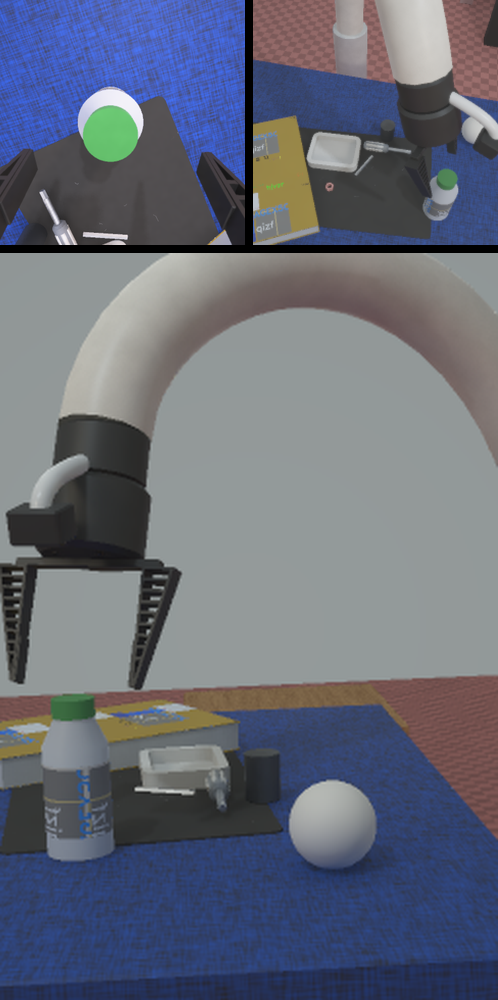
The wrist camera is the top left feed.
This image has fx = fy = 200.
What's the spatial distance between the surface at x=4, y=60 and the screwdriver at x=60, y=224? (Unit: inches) approx 7.3 inches
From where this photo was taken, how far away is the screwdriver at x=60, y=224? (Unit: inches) I'd estimate 8.9 inches.
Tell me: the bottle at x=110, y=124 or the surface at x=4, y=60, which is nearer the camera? Closer: the bottle at x=110, y=124
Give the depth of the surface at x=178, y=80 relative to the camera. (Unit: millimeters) It's 215 millimeters away.
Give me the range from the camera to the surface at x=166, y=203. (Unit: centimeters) Roughly 24.2 centimeters.
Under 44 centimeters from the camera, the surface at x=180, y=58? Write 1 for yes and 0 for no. 1
